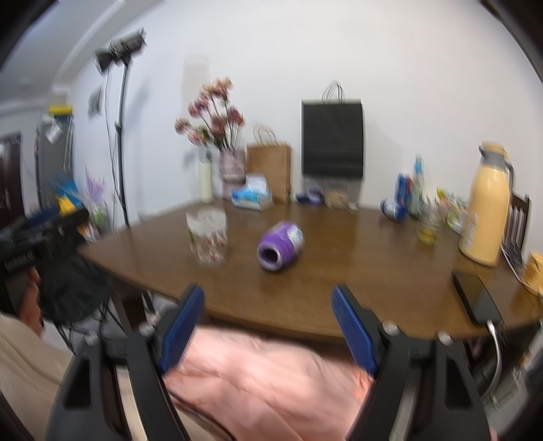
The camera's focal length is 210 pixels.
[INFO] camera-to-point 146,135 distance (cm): 119.4
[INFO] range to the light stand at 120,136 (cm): 84.0
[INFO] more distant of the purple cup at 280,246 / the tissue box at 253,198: tissue box
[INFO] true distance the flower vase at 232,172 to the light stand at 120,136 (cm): 68.6
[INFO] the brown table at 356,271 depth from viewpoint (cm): 34.6
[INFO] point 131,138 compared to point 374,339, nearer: point 374,339
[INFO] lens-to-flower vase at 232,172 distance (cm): 94.7
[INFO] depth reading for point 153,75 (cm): 102.7
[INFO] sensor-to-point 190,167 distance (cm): 115.5
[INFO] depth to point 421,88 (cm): 61.2
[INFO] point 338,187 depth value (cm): 83.6
